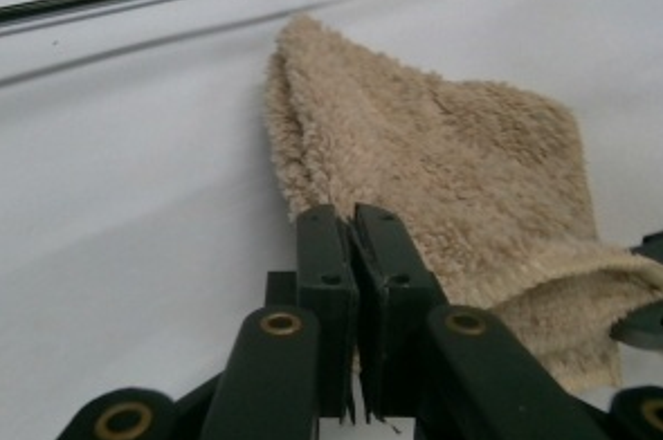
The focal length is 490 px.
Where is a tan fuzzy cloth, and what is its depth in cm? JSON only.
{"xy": [455, 153], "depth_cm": 18.0}
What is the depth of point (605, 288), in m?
0.139
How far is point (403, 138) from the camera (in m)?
0.178
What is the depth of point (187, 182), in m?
0.156
